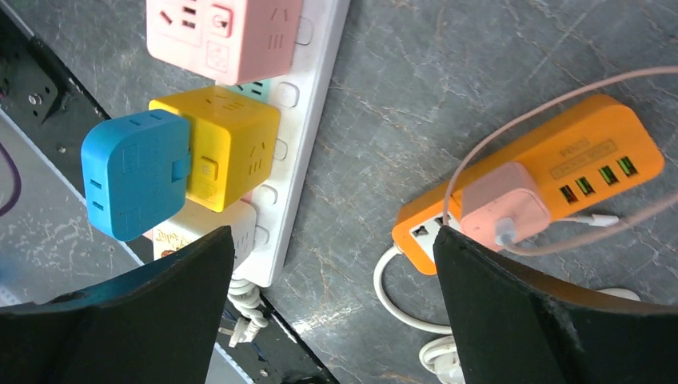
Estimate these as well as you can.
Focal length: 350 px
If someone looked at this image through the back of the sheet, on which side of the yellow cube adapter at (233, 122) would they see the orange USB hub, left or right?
Left

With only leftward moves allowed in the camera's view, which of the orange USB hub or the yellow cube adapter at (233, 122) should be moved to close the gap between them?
The orange USB hub

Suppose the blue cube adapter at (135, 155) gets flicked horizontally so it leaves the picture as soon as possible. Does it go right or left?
Left

